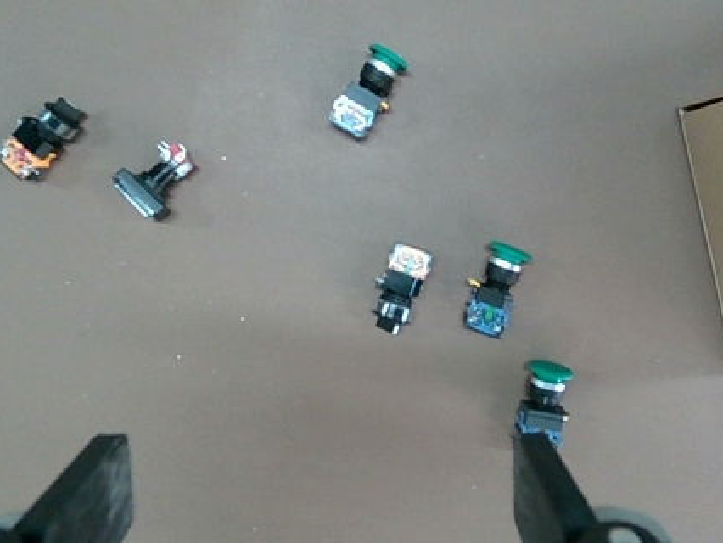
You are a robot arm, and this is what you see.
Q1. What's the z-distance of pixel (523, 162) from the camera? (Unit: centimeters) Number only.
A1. 57.8

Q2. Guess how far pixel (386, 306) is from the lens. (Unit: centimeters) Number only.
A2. 57.2

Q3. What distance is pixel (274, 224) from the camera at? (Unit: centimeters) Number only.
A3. 58.9

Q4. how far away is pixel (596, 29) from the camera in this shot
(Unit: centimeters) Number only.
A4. 56.6

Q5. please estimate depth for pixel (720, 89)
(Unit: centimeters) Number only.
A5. 56.7

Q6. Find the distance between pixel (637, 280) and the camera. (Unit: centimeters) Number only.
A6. 58.4

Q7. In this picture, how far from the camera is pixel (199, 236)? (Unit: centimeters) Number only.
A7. 59.2

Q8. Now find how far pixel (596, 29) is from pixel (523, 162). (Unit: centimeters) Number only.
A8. 13.5

